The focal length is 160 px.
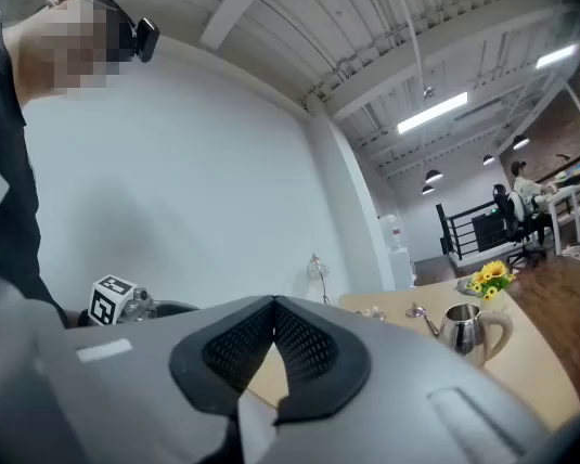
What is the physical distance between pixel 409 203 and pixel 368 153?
292.1 centimetres

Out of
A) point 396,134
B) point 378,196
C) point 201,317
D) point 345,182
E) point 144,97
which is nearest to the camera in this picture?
point 201,317

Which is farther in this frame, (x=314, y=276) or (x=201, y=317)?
(x=314, y=276)

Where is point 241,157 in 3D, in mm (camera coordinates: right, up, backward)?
(-284, 436, -873)

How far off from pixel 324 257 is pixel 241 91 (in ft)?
4.968

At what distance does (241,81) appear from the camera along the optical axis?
1012mm

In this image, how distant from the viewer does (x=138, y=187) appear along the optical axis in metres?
0.451

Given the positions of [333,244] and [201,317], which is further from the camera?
[333,244]

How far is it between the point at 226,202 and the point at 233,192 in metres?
0.076

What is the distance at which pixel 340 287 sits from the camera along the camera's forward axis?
1.304m

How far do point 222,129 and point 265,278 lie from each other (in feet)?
2.903

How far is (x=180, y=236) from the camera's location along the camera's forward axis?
545 mm

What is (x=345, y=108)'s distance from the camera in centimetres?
162.7

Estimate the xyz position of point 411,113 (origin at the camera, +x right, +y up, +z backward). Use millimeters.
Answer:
(2347, 2155, -2252)

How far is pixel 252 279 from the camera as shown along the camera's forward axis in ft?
2.416

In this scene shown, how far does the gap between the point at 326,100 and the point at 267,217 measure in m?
1.932

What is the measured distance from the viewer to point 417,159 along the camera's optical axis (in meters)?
3.866

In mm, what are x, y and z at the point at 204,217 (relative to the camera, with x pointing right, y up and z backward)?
(-363, 58, -636)

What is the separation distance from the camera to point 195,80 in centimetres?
72.6

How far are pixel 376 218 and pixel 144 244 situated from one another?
2.020 m

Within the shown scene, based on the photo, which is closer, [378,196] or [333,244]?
[333,244]

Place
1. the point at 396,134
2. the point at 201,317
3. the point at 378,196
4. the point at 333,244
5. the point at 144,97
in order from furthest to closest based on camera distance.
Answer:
the point at 378,196 > the point at 396,134 > the point at 333,244 > the point at 144,97 > the point at 201,317

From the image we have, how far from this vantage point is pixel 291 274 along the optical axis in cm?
93.2
